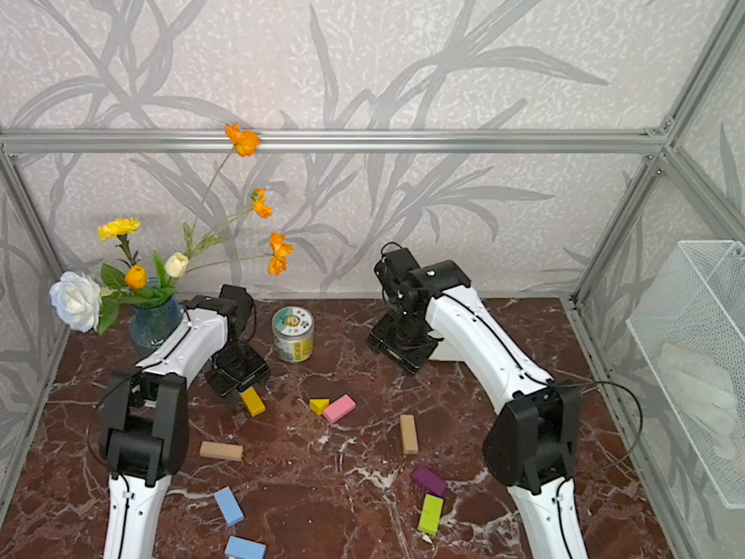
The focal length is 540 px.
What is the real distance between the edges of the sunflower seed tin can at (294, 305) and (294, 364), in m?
0.123
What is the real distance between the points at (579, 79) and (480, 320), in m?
0.529
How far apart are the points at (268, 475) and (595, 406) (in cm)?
65.3
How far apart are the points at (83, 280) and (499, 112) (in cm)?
75.7
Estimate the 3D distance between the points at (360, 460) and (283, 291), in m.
0.468
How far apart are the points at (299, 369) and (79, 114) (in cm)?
62.5
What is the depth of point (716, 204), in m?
0.850
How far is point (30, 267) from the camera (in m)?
1.126
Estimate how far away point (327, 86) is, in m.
0.914
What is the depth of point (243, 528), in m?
0.892
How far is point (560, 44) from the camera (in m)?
0.865
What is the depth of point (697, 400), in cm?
77.9
